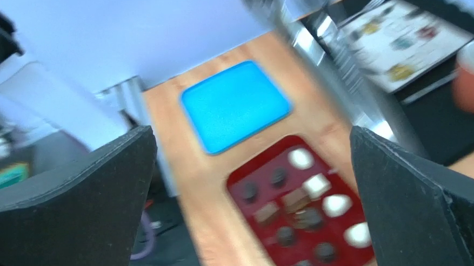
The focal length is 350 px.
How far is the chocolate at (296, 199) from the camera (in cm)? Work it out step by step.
Physical size: about 4.1 cm
Edges: (284, 206), (308, 194)
Size in the image = sqrt((308 - 284)^2 + (206 - 194)^2) = 27 px
Distance = focal length * physical size / size in the image = 350 * 4.1 / 27 = 53.1 cm
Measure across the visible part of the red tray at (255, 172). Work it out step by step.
Physical size: about 15.3 cm
Edges: (262, 244), (349, 186)
Size in the image = sqrt((349 - 262)^2 + (244 - 186)^2) = 105 px
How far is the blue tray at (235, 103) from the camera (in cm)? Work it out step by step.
Physical size: about 17.9 cm
Edges: (193, 126), (272, 82)
Size in the image = sqrt((272 - 193)^2 + (126 - 82)^2) = 90 px
Distance = focal length * physical size / size in the image = 350 * 17.9 / 90 = 69.6 cm
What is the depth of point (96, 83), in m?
0.799
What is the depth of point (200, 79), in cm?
76.6
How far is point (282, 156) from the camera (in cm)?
58.5
